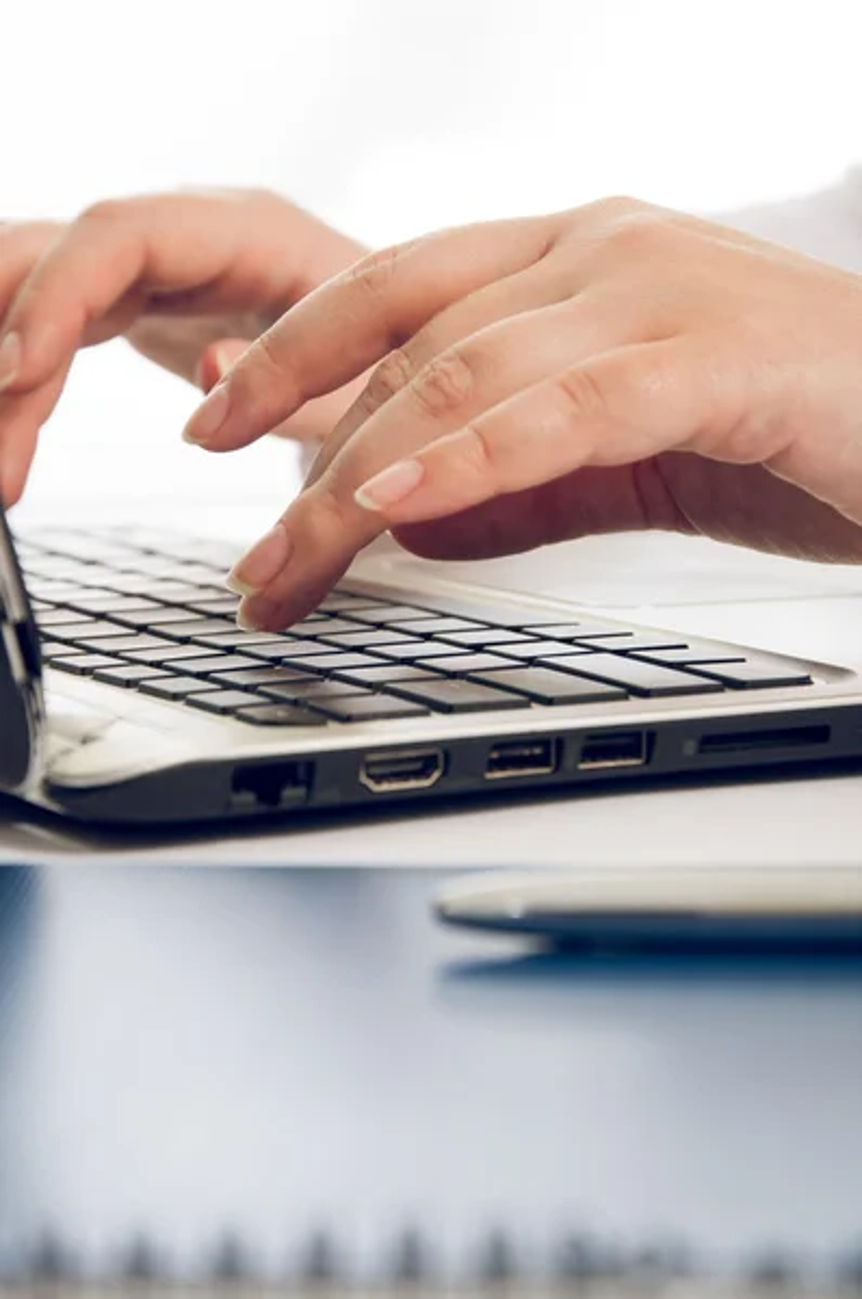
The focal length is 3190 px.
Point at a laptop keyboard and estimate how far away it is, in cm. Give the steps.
Position in the image: (343, 646)
Edges: (37, 613), (804, 685)
Size in the image = √((804 - 37)² + (685 - 613)²) = 770 px
Physical size ≈ 15.0 cm
Distance from the camera = focal length · physical size / size in the image = 3190 · 15.0 / 770 = 62.1 cm
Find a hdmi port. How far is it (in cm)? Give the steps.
Position in the image: (401, 769)
Edges: (360, 776), (445, 763)
Size in the image = √((445 - 360)² + (776 - 763)²) = 86 px
Physical size ≈ 1.5 cm
Distance from the camera = focal length · physical size / size in the image = 3190 · 1.5 / 86 = 55.6 cm
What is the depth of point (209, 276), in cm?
87.5
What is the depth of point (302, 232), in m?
0.896
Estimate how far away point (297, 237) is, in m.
0.894
